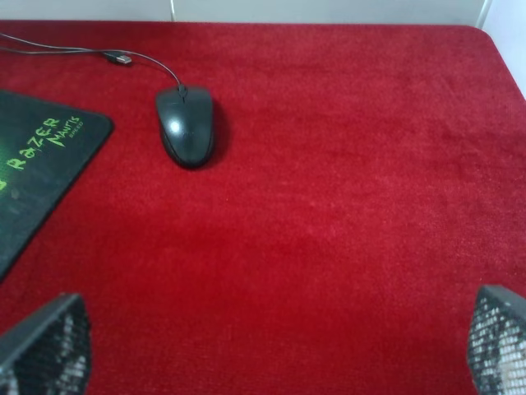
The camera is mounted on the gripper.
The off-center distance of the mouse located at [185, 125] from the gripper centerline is 6.7 cm left.
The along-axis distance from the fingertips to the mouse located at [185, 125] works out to 36.7 cm.
